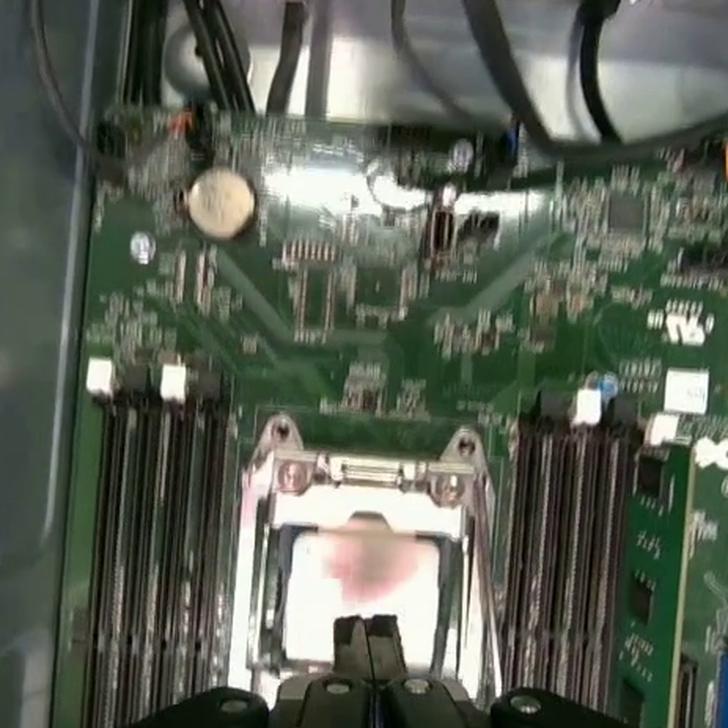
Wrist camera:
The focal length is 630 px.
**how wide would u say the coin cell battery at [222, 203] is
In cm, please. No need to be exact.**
Roughly 2 cm.

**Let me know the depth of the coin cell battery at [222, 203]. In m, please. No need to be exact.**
Roughly 0.18 m.

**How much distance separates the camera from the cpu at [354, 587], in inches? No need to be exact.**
Roughly 7 in.

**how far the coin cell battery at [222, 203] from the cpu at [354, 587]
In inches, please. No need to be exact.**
Roughly 5 in.

